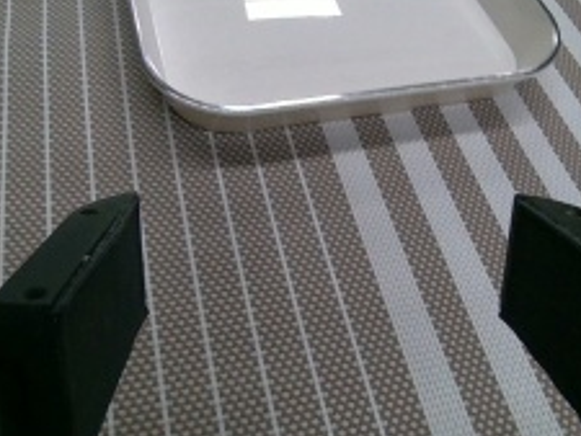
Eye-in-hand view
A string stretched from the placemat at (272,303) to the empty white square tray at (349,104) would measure 7.0cm.
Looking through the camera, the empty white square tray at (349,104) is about 18.1cm away.
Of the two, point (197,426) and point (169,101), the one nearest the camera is point (197,426).
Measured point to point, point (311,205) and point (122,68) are 8.3cm apart.
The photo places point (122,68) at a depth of 19.2cm.
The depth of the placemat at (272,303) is 15.4cm.
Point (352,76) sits 20.3cm from the camera.
